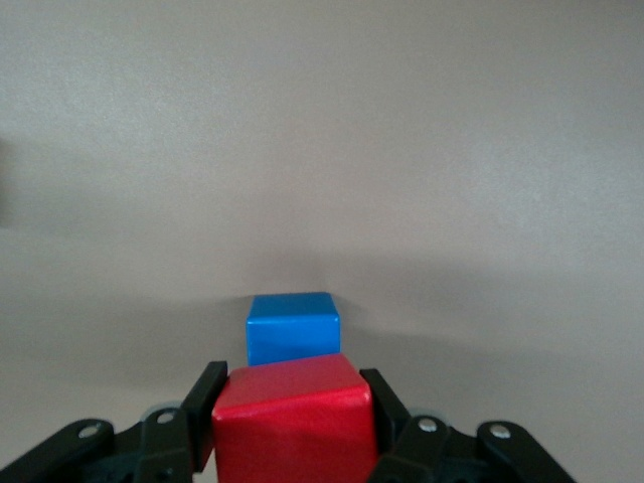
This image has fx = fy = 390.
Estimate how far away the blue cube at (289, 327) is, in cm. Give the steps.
True size ≈ 4.9 cm
Edges: (246, 331), (340, 324)
Size in the image = √((340 − 246)² + (331 − 324)²) = 94 px
Distance = focal length × true size ÷ size in the image = 390 × 4.9 ÷ 94 = 20.3 cm
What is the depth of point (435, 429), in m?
0.11
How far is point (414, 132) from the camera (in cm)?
24.2
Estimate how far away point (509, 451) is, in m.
0.10
